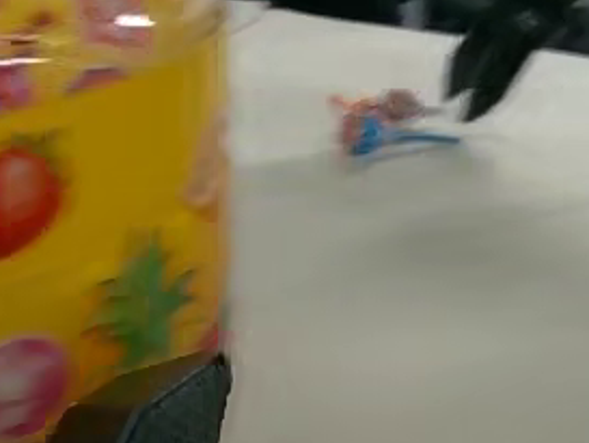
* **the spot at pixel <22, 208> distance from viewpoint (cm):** 10.1
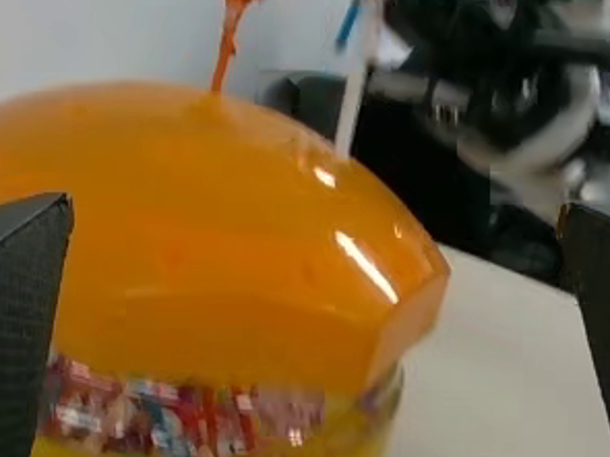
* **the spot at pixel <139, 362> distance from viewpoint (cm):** 15.2
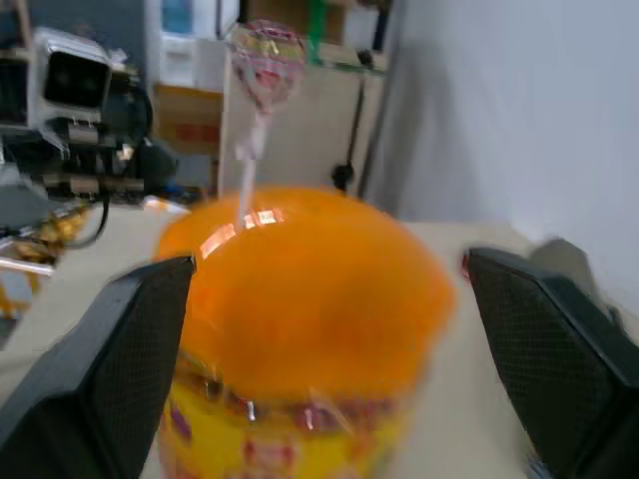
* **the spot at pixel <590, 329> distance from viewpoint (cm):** 6.2
